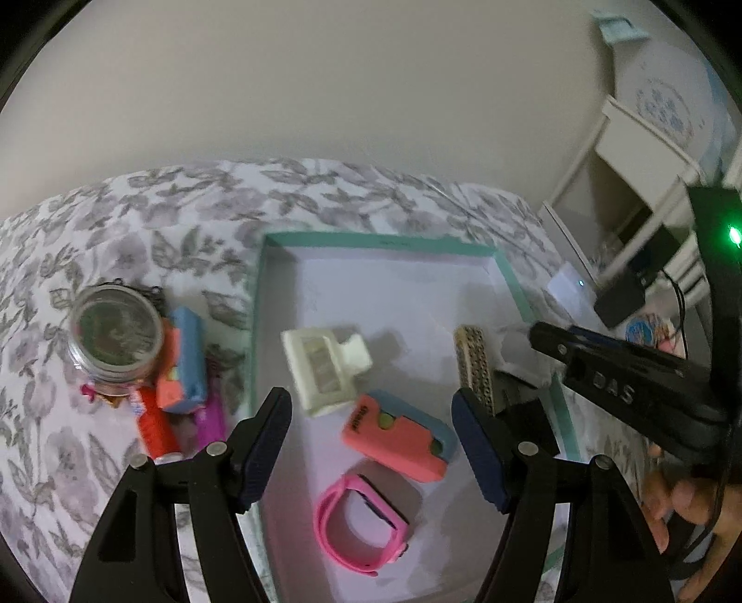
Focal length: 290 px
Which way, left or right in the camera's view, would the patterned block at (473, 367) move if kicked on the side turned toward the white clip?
right

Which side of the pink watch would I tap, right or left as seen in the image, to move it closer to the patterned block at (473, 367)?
left

